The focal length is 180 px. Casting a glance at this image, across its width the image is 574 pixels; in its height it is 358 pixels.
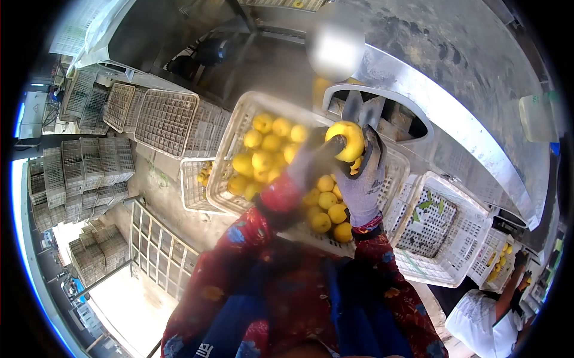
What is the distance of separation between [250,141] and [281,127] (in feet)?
0.36

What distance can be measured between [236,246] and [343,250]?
371 mm

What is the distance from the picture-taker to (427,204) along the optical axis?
2.354 ft

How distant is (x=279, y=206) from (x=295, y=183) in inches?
2.07

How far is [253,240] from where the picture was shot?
32.0cm

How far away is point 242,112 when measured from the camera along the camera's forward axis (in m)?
0.50

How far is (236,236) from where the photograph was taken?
316mm

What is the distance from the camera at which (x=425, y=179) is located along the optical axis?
1.469ft

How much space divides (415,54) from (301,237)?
20.32 inches

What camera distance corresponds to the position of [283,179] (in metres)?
0.30

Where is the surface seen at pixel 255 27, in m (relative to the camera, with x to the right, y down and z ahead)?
(-0.241, -1.004, 0.876)

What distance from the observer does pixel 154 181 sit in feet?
5.80

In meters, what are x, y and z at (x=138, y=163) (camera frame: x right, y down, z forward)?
(-2.026, -0.215, 1.777)

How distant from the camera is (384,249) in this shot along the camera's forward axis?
12.25 inches

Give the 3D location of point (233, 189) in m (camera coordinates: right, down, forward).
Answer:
(-0.206, 0.032, 0.625)

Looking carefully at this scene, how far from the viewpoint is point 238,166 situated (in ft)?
1.96
